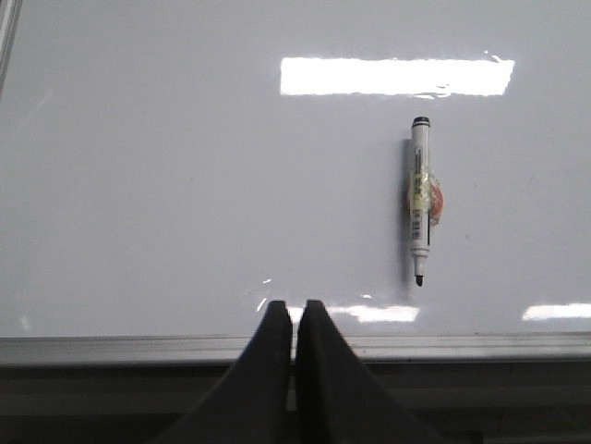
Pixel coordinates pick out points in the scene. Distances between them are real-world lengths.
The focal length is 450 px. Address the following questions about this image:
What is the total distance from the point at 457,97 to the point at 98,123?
31.1 cm

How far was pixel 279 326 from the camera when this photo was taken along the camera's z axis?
0.317ft

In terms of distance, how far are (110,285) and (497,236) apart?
30.5cm

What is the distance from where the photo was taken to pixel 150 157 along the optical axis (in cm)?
36.9

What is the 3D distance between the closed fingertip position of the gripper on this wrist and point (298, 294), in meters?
0.234

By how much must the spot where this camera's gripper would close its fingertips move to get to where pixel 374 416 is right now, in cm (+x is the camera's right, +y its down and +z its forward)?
(1.2, -0.2, -4.8)

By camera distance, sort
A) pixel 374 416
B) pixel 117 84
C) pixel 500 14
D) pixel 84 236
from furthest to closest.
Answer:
pixel 500 14 > pixel 117 84 > pixel 84 236 > pixel 374 416

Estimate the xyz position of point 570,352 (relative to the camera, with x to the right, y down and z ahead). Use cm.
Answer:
(20.8, 11.3, 34.8)

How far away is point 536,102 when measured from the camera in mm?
418

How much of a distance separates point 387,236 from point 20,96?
31.8 cm

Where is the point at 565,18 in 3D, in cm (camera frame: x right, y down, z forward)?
(26.2, -17.9, 44.7)

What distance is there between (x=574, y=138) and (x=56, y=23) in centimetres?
46.5

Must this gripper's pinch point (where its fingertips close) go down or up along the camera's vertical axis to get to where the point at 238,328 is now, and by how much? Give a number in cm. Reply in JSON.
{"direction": "down", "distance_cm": 5.9}

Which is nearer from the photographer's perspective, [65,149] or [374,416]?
[374,416]

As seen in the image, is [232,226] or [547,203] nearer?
[232,226]

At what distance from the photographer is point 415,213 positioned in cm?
35.1

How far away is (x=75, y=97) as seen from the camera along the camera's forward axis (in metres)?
0.378

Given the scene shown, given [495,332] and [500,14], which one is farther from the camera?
[500,14]

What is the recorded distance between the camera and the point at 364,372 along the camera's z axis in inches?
3.20

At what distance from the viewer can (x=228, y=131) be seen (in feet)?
1.255

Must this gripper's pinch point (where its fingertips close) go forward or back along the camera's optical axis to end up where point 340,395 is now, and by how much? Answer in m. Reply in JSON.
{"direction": "back", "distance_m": 0.043}

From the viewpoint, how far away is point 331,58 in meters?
0.414

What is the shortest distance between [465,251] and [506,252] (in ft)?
0.111

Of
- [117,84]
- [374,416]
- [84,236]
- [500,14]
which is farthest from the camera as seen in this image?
[500,14]

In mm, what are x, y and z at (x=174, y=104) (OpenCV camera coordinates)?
(-102, -84, 385)

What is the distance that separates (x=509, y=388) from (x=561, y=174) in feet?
0.609

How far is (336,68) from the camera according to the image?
412mm
